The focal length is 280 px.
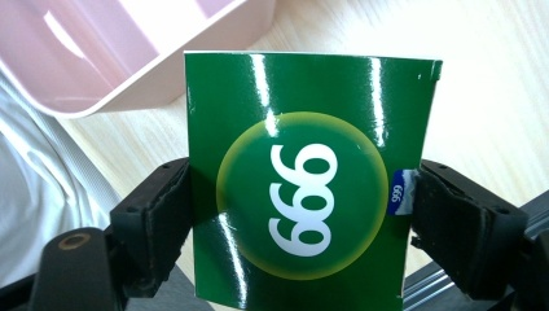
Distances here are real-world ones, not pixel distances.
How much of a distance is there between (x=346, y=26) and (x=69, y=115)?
0.23 m

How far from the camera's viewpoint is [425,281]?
0.32 m

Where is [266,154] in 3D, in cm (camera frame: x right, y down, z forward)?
(-0.2, 0.0, 8.4)

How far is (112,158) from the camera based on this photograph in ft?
0.91

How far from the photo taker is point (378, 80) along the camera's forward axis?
77 mm

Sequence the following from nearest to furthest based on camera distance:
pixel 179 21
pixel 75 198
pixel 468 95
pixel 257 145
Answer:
1. pixel 257 145
2. pixel 179 21
3. pixel 468 95
4. pixel 75 198

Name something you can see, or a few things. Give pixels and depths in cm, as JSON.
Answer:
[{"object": "green box", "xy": [311, 175], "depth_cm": 8.4}]

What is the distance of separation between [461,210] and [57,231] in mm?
404

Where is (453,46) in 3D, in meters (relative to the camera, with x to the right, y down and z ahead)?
(0.174, -0.106, 0.270)

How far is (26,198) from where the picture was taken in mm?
307

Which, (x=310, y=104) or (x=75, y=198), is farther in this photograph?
(x=75, y=198)

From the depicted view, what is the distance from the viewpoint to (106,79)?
0.26 metres

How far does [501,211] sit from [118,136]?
0.29m

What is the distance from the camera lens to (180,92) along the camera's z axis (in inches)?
10.04

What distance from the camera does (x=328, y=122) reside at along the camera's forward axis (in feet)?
0.26

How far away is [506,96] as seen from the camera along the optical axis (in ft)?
0.92

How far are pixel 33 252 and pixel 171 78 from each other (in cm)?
28.8
